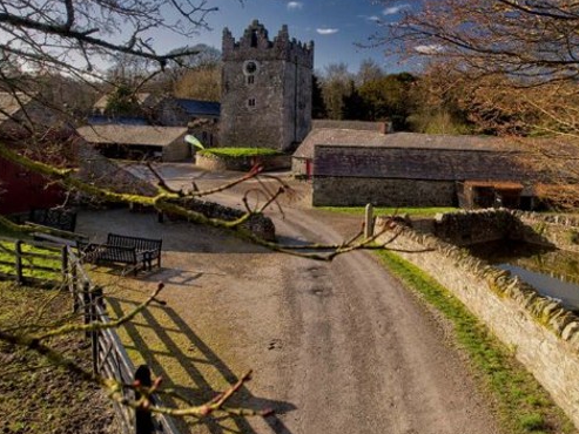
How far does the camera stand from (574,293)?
14.6m

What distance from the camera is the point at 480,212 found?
20660mm

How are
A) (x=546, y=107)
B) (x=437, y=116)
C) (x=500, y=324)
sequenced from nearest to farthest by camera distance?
(x=546, y=107), (x=500, y=324), (x=437, y=116)

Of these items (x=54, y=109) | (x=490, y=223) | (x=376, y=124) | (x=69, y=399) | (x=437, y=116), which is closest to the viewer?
(x=54, y=109)

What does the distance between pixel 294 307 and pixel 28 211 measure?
46.8 ft

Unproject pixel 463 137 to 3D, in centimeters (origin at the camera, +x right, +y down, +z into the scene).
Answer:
(1045, -475, 2787)

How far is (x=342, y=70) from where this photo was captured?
218 feet

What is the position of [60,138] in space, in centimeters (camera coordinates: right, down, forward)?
(-242, -86, 554)

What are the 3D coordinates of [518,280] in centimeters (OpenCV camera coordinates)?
(494, 138, 1008)

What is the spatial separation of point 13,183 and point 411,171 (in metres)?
17.9

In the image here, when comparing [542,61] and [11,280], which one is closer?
[542,61]

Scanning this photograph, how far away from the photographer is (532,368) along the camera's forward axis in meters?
8.51

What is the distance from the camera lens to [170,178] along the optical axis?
28.3m

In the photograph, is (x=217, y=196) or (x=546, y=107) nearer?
(x=546, y=107)

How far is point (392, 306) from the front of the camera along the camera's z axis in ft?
38.5

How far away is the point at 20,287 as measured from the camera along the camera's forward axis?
41.7 feet

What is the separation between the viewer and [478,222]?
20.7 metres

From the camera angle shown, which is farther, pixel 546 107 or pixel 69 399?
pixel 69 399

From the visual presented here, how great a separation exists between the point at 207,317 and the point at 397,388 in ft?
15.4

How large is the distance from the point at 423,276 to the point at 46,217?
13455 mm

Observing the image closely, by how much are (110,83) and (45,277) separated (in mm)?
10541

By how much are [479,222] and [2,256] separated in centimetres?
1733

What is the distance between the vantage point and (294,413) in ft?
25.0
